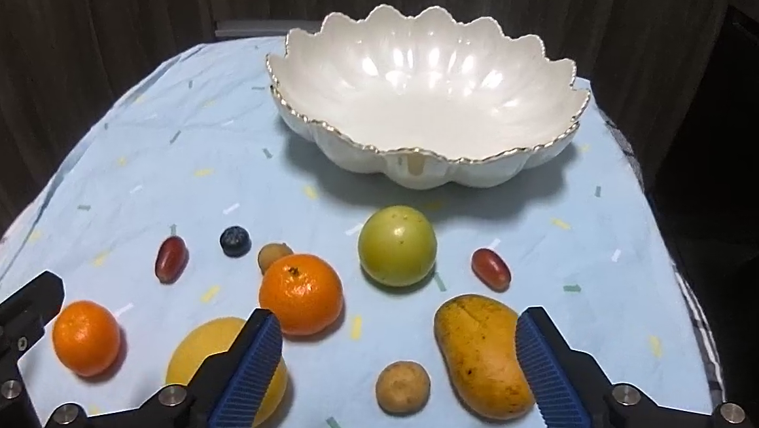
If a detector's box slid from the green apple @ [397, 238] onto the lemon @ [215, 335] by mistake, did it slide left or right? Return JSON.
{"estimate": "left"}
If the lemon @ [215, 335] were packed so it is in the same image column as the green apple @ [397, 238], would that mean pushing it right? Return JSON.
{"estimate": "yes"}
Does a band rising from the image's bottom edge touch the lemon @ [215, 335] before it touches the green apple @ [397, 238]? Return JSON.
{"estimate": "yes"}
